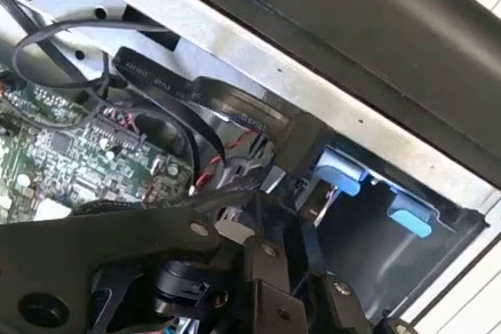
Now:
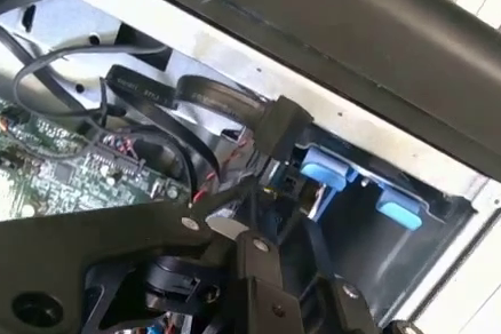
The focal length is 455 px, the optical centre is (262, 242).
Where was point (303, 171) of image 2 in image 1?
[317, 173]
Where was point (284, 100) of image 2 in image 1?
[308, 115]
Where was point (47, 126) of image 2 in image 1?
[45, 94]
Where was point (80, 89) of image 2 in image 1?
[80, 56]
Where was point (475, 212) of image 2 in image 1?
[487, 225]
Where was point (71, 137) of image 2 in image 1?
[70, 107]
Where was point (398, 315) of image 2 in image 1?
[403, 316]
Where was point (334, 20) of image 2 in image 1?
[363, 22]
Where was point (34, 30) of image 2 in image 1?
out of view
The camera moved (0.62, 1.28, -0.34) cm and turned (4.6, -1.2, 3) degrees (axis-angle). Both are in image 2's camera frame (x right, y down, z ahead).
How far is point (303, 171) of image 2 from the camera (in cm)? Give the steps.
Same point in image 1: (317, 173)
Lens distortion: small
With the camera's turn undone = (317, 173) rotated by (-4.6, 1.2, -3) degrees = (323, 207)
Parallax in y = 207 - 171 = 36 px
Pixels from centre = 207 - 242 = -35 px
Depth = (focal length · move down - pixels from centre · move ahead) / parallax = (455 · 1.28 - (-35) · (-0.34)) / 36 = (582.4 - 11.9) / 36 = 570.5 / 36 = 15.8 cm
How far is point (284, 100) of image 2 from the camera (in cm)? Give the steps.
Same point in image 1: (308, 115)
Lens distortion: small
With the camera's turn undone = (308, 115) rotated by (-4.6, 1.2, -3) degrees = (311, 151)
Parallax in y = 151 - 100 = 51 px
Pixels from centre = 151 - 242 = -91 px
Depth = (focal length · move down - pixels from centre · move ahead) / parallax = (455 · 1.28 - (-91) · (-0.34)) / 51 = (582.4 - 30.94) / 51 = 551.46 / 51 = 10.8 cm
